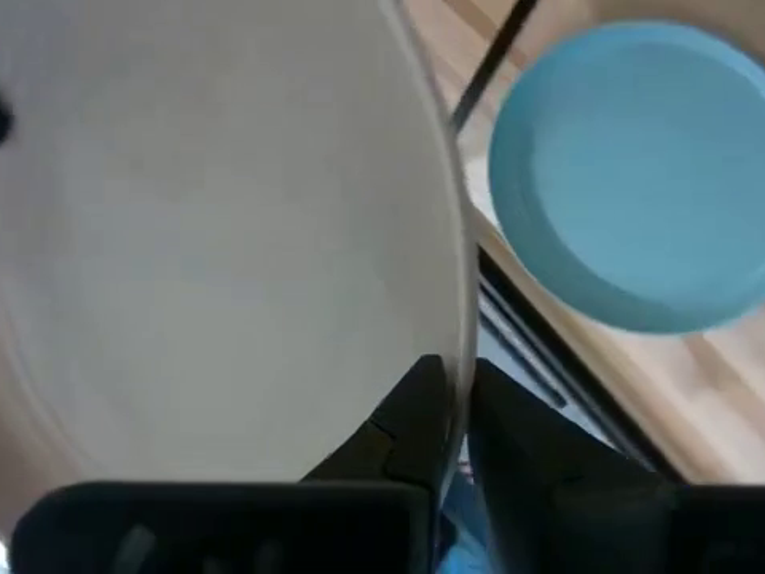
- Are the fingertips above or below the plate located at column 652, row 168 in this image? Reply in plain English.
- The fingertips appear below the plate located at column 652, row 168 in the image.
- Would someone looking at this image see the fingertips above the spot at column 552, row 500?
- Yes.
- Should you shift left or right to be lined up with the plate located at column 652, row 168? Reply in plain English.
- The side of the gripper that the plate located at column 652, row 168 is on is the right.
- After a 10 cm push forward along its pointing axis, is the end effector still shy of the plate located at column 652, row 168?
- yes
